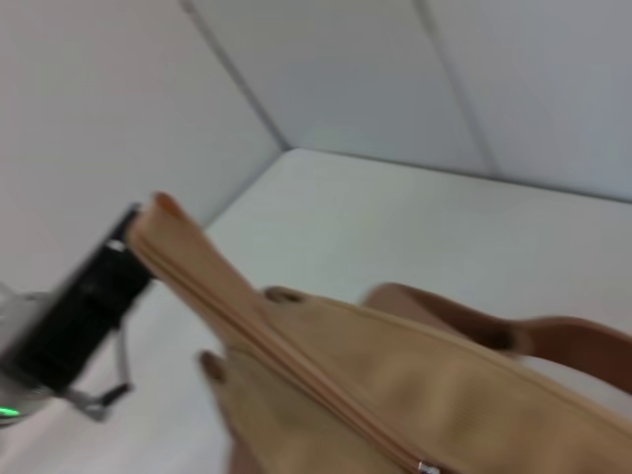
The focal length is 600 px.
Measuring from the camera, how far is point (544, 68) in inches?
17.43

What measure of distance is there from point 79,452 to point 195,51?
51.9 cm

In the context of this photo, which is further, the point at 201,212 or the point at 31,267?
the point at 201,212

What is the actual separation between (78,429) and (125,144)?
14.12 inches

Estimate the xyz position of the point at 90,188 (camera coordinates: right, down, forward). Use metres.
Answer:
(-0.301, -0.065, 0.779)

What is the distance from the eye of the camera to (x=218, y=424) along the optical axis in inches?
21.42

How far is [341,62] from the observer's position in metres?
0.632

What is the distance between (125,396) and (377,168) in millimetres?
382

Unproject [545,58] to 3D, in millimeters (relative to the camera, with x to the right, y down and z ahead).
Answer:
(161, -130, 435)

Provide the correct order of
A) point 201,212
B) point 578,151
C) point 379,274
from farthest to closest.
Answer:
point 201,212, point 379,274, point 578,151

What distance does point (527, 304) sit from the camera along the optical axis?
0.458 meters

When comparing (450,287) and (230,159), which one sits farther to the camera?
(230,159)

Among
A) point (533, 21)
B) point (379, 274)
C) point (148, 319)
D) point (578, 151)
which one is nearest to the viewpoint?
point (533, 21)

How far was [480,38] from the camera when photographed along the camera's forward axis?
1.527ft

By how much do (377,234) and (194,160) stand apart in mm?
348

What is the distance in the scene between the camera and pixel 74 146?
0.759 meters

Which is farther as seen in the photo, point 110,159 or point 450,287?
point 110,159

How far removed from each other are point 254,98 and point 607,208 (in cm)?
53.4

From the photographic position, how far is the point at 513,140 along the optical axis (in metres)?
0.526

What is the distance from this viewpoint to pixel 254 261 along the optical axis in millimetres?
712

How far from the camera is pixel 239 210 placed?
32.59 inches

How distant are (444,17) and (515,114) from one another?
0.324ft

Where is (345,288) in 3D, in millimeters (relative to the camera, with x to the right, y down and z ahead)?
(22, 50, 586)
